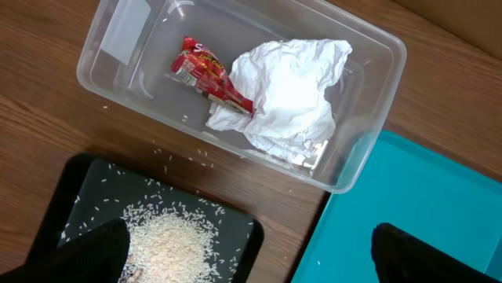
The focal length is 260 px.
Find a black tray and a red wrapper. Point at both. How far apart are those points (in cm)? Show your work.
Black tray: at (124, 187), depth: about 35.8 cm
Red wrapper: at (198, 67), depth: about 34.4 cm
Difference across the image: about 19.7 cm
Depth difference = 35.8 - 34.4 = 1.4 cm
Distance = sqrt(difference across the image^2 + depth difference^2) = sqrt(19.7^2 + 1.4^2) = 19.7 cm
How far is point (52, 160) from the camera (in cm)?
35.4
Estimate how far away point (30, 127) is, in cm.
35.1
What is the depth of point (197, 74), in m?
0.342
